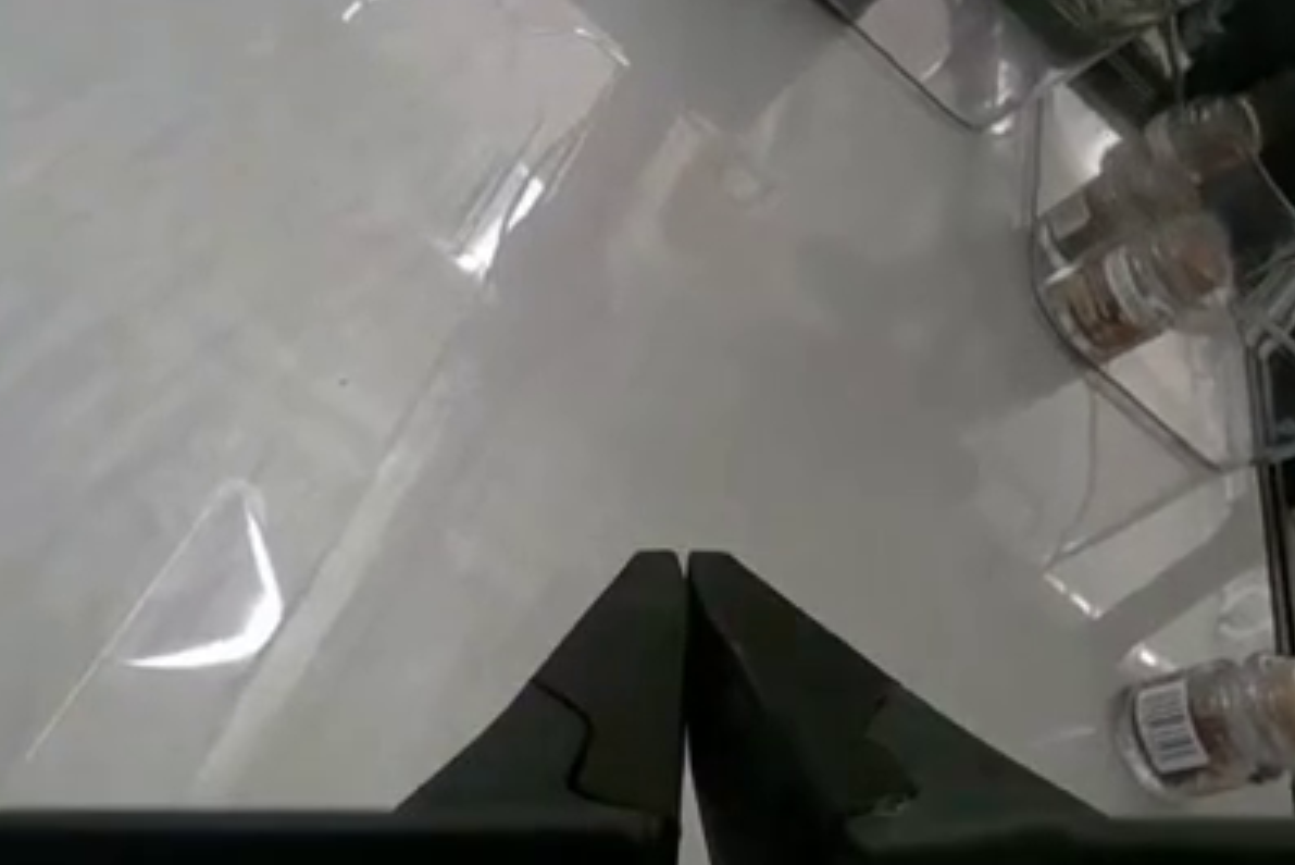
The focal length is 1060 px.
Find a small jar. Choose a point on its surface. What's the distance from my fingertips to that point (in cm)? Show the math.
Where the fingertips would meet: at (691, 605), depth ≈ 11.0 cm
Small jar: at (1234, 723), depth ≈ 33.8 cm
Forward = object depth − fingertip depth = 33.8 − 11.0 = 22.8 cm
Right of the fingertips ≈ 19.7 cm
Down from the fingertips ≈ 7.9 cm
Distance = √(forward² + right² + down²) = √(22.8² + 19.7² + 7.9²) = 31.2 cm
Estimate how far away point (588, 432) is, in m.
0.295
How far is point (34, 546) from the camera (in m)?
0.205
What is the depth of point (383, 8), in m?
0.321
